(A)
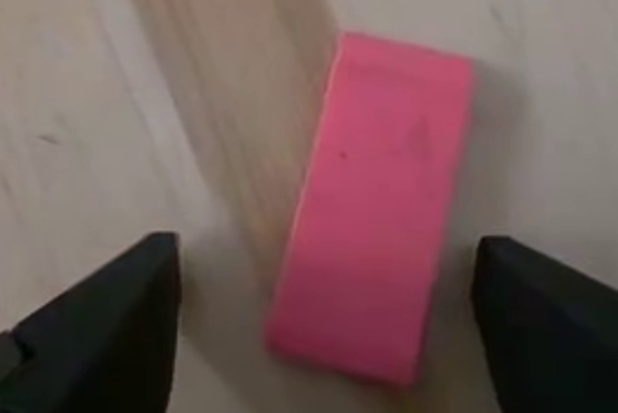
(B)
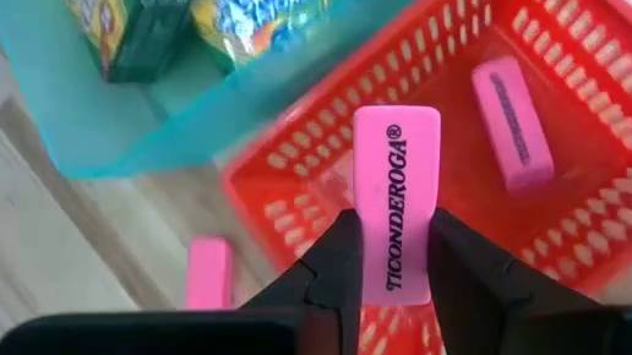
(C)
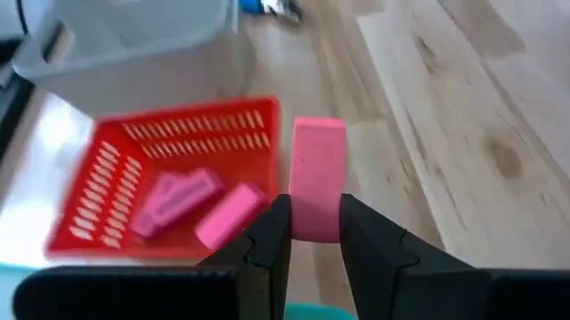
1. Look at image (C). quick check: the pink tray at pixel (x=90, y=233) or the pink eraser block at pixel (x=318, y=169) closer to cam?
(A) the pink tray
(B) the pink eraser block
B
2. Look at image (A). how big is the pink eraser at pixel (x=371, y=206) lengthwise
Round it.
5 cm
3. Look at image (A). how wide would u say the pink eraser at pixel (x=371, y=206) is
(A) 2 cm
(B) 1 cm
A
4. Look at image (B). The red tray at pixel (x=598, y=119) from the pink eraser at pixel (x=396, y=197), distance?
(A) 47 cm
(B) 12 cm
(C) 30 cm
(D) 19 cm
B
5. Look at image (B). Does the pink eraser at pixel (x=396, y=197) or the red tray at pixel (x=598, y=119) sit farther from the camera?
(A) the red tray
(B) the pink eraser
A
